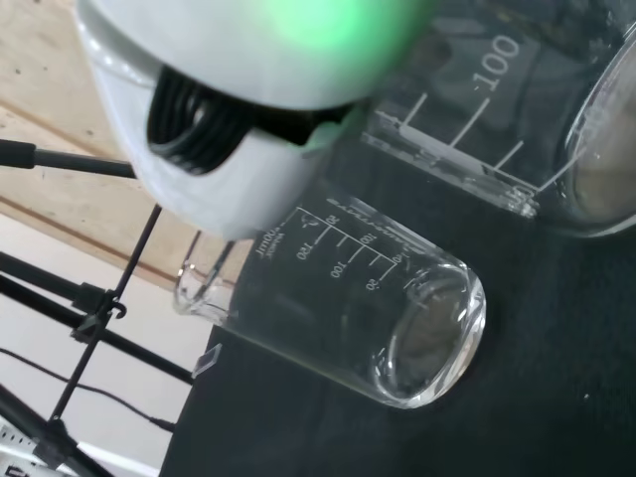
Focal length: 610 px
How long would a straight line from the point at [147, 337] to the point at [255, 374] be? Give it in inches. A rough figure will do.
63 inches.
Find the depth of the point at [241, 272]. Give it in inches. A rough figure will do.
8 inches.
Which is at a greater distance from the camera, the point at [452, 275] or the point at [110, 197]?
The point at [110, 197].
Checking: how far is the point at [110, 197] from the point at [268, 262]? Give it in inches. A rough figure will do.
61 inches.
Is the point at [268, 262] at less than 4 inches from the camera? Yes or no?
No.
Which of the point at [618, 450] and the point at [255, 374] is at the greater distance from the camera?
The point at [255, 374].
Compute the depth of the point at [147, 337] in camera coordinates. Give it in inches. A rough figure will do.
75 inches.
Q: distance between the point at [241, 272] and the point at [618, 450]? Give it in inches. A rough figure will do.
5 inches.
